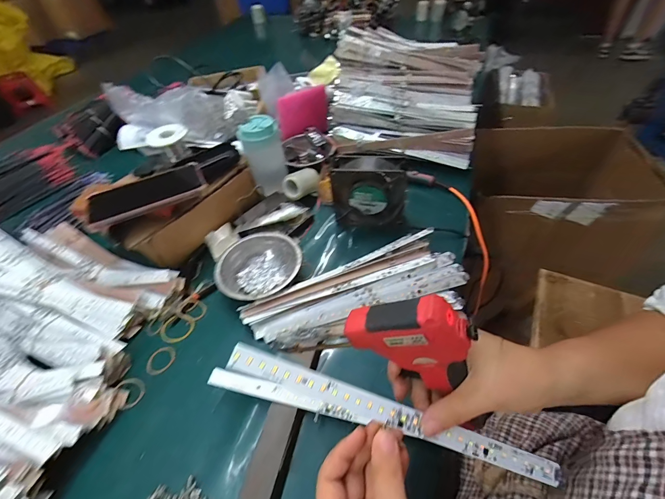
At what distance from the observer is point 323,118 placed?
2.530 ft

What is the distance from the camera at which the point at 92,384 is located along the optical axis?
14.79 inches

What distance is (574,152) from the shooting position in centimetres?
108.7

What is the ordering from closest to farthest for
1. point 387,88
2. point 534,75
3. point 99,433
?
point 99,433 < point 387,88 < point 534,75

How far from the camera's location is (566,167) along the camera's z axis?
1.14m

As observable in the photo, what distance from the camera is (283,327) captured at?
427 millimetres

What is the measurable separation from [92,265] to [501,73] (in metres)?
1.80

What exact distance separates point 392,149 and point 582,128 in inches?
31.63

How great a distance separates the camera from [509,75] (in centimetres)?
153.4

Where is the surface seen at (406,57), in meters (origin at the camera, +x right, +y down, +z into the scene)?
(0.166, -0.430, 0.702)

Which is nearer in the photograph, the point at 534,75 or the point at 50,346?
the point at 50,346

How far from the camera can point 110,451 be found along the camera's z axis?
35.8cm

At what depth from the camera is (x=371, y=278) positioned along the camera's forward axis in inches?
17.54

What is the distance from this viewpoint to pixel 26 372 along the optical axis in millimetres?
398

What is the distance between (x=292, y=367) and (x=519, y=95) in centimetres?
187.6

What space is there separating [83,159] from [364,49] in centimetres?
74.8

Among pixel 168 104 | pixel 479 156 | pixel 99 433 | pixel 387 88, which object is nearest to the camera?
pixel 99 433

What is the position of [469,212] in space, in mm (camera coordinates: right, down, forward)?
(250, -68, 574)

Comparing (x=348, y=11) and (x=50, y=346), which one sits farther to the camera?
(x=348, y=11)

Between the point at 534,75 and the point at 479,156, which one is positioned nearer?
the point at 479,156

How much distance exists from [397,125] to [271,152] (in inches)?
10.83

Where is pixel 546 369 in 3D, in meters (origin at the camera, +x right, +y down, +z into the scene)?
(0.167, 0.094, 0.245)

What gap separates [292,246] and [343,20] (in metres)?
1.25
